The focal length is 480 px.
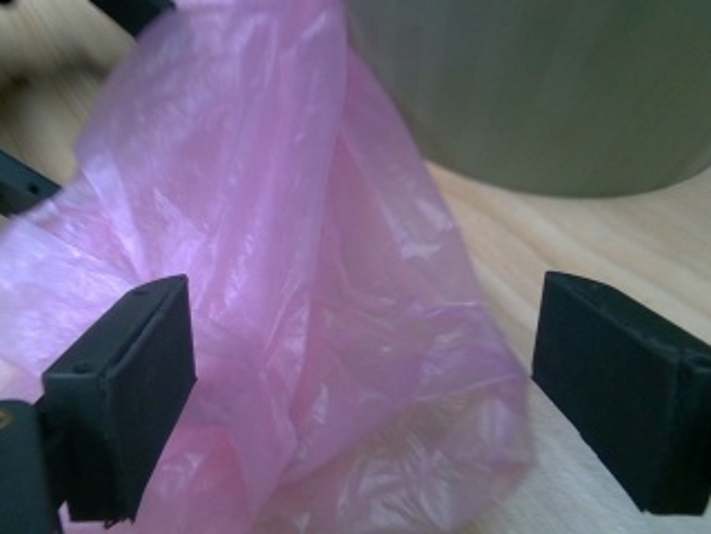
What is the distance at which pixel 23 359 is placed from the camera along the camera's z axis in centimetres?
10.9

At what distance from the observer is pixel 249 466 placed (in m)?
0.095

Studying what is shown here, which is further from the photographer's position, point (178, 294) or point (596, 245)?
point (596, 245)

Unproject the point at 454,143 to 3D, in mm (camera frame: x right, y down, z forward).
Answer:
(33, -42, 168)

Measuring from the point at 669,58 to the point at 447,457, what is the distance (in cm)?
11.5

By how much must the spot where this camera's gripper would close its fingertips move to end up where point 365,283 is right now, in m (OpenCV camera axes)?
(0.001, -0.002, 0.026)

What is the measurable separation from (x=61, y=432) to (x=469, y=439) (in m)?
0.096

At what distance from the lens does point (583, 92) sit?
137 mm

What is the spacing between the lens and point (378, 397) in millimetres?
128

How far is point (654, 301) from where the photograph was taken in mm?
148

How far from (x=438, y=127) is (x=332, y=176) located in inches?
1.58

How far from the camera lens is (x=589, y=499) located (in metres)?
0.118

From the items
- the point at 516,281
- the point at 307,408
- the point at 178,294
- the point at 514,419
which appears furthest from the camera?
the point at 516,281

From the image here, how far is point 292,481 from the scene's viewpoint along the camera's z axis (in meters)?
0.098

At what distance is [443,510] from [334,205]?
0.094 metres

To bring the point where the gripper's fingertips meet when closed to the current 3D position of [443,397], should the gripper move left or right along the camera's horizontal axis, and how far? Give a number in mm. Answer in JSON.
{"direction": "right", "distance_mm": 22}

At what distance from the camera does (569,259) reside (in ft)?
0.512

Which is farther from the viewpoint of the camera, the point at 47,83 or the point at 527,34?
the point at 47,83

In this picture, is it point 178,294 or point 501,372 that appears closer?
point 178,294

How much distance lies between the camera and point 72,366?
0.198 ft

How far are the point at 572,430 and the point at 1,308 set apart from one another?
149mm

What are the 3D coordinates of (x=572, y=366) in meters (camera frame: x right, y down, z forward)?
(0.038, 0.017, 0.087)

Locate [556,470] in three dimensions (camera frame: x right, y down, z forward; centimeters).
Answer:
(4.9, 5.0, 12.1)

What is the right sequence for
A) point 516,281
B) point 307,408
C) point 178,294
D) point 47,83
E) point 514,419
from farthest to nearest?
point 47,83, point 516,281, point 514,419, point 307,408, point 178,294

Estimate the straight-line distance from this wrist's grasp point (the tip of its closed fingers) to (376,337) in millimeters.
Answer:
17

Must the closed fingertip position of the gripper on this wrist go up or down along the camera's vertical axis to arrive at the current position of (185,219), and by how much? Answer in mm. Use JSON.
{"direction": "up", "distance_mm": 21}

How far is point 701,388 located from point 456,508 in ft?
0.225
